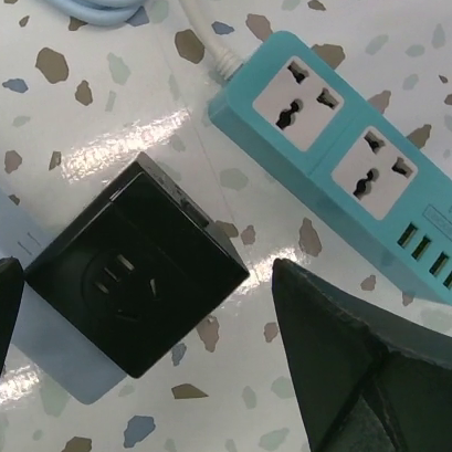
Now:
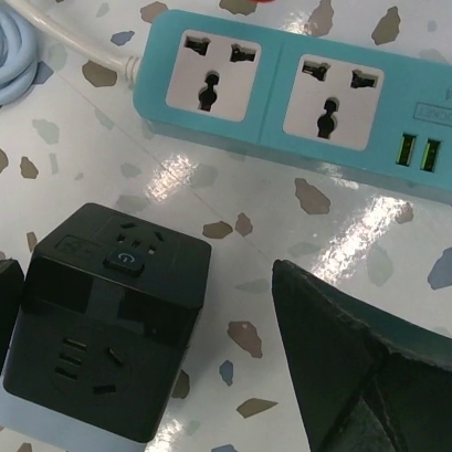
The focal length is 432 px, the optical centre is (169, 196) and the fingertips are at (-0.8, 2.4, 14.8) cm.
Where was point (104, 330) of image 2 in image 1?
[156, 261]
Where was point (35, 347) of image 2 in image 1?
[83, 254]
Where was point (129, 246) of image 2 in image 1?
[189, 202]
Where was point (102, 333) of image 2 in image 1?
[153, 262]
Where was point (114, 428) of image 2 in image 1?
[114, 356]
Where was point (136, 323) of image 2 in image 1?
[187, 266]
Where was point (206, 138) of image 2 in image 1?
[259, 150]
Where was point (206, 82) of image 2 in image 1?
[290, 105]
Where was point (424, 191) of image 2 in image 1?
[398, 272]
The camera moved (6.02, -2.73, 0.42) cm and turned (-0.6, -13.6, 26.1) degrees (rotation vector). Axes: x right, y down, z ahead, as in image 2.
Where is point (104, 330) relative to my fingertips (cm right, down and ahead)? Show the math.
Match in image 1: (156, 261)
Lens distortion: small
Without the rotation = (156, 261) rotated by (0.6, 13.6, -26.1) degrees = (286, 234)
Parallax in x = 286 - 104 = 182 px
Pixels from centre = 286 - 169 = 117 px
Depth = (focal length · move right - pixels from centre · move ahead) / parallax = (432 · 6.02 - 117 · 0.42) / 182 = (2600.64 - 49.14) / 182 = 2551.5 / 182 = 14.0 cm
Right of the camera = (x - centre x) · depth / focal length = (104 - 169) · 14.0 / 432 = -2.1 cm
Down from the camera = (y - centre y) · depth / focal length = (330 - 196) · 14.0 / 432 = 4.3 cm
Offset = (right, down, depth) - fingertips = (-2.1, 4.3, 14.0) - (-0.8, 2.4, 14.8) = (-1.3, 1.9, -0.8) cm
Would the fingertips close on that exact spot? yes
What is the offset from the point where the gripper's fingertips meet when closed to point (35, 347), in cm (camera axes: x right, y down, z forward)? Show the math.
Match in image 1: (83, 254)
Lens distortion: small
Without the rotation = (83, 254) rotated by (0.6, 13.6, -26.1) degrees = (216, 258)
Parallax in x = 216 - 35 = 181 px
Pixels from centre = 216 - 169 = 47 px
Depth = (focal length · move right - pixels from centre · move ahead) / parallax = (432 · 6.02 - 47 · 0.42) / 181 = (2600.64 - 19.74) / 181 = 2580.9 / 181 = 14.3 cm
Right of the camera = (x - centre x) · depth / focal length = (35 - 169) · 14.3 / 432 = -4.4 cm
Down from the camera = (y - centre y) · depth / focal length = (347 - 196) · 14.3 / 432 = 5.0 cm
Offset = (right, down, depth) - fingertips = (-4.4, 5.0, 14.3) - (-0.8, 2.4, 14.8) = (-3.6, 2.6, -0.5) cm
Would the fingertips close on that exact spot? maybe
